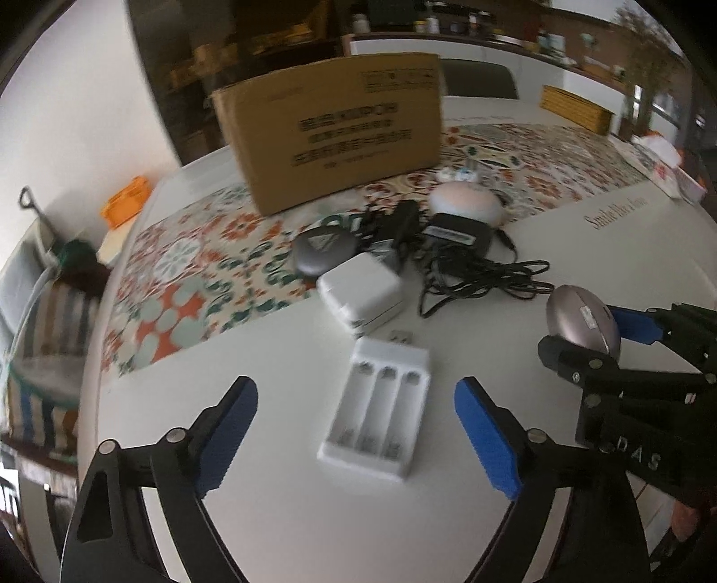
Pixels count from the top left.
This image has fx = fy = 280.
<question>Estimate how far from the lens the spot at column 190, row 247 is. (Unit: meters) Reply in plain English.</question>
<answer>The spot at column 190, row 247 is at a depth of 0.281 metres.</answer>
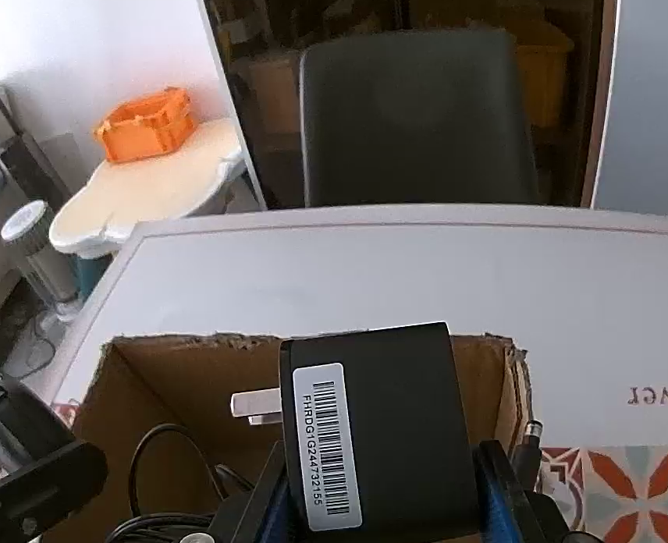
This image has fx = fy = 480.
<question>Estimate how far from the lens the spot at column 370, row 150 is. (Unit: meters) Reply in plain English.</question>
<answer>The spot at column 370, row 150 is at a depth of 0.814 metres.</answer>
